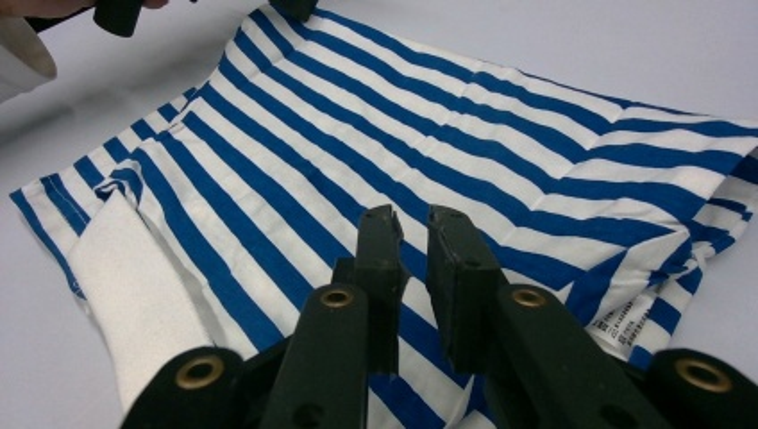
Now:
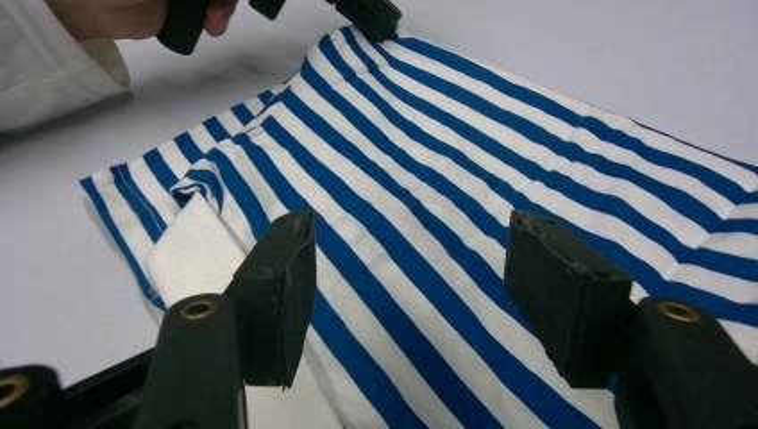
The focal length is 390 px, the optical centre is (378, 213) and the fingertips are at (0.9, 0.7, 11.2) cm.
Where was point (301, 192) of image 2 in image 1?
[214, 176]
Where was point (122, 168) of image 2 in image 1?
[53, 178]
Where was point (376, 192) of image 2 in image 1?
[278, 166]
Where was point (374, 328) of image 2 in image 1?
[267, 286]
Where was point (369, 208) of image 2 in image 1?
[270, 182]
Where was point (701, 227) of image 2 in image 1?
[567, 159]
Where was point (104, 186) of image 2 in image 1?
[35, 197]
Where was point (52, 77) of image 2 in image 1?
out of view
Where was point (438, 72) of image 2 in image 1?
[349, 45]
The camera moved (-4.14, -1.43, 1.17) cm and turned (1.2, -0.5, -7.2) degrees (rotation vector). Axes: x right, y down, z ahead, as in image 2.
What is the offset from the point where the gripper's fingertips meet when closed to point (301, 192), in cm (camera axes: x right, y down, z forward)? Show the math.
Match in image 1: (214, 176)
Lens distortion: small
Corrected for the turn = (214, 176) rotated by (-1.2, 0.5, 7.2) degrees = (224, 164)
Disparity in x = 224 - 301 = -77 px
Pixels from centre = 224 - 378 = -154 px
Depth = (focal length × move right - pixels from centre × move ahead) / disparity = (390 × (-4.14) - (-154) × 1.17) / (-77) = (-1614.6 - (-180.18)) / (-77) = -1434.42 / (-77) = 18.6 cm
Right of the camera = (x - centre x) × depth / focal length = (301 - 378) × 18.6 / 390 = -3.7 cm
Down from the camera = (y - centre y) × depth / focal length = (192 - 213) × 18.6 / 390 = -1.0 cm
From the fingertips = (right, down, depth) - fingertips = (-3.7, -1.0, 18.6) - (0.9, 0.7, 11.2) = (-4.6, -1.7, 7.4) cm
If I closed now, would that point be between the fingertips? no
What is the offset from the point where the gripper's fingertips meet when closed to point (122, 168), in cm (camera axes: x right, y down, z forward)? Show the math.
Match in image 1: (53, 178)
Lens distortion: small
Corrected for the turn = (53, 178) rotated by (-1.2, 0.5, 7.2) degrees = (66, 147)
Disparity in x = 66 - 122 = -56 px
Pixels from centre = 66 - 378 = -312 px
Depth = (focal length × move right - pixels from centre × move ahead) / disparity = (390 × (-4.14) - (-312) × 1.17) / (-56) = (-1614.6 - (-365.04)) / (-56) = -1249.56 / (-56) = 22.3 cm
Right of the camera = (x - centre x) × depth / focal length = (122 - 378) × 22.3 / 390 = -14.6 cm
Down from the camera = (y - centre y) × depth / focal length = (168 - 213) × 22.3 / 390 = -2.6 cm
From the fingertips = (right, down, depth) - fingertips = (-14.6, -2.6, 22.3) - (0.9, 0.7, 11.2) = (-15.5, -3.3, 11.1) cm
If I closed now, would that point be between the fingertips? no
